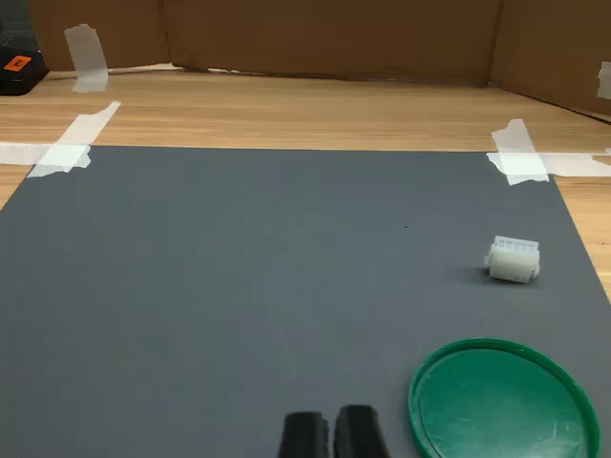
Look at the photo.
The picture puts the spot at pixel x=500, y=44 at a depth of 53.8 cm.
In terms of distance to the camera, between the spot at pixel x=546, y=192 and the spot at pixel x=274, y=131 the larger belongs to the spot at pixel x=274, y=131.
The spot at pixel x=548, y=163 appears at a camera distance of 45.7 cm.
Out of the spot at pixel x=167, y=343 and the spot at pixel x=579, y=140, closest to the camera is the spot at pixel x=167, y=343.
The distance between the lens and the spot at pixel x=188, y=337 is 32.7 cm.
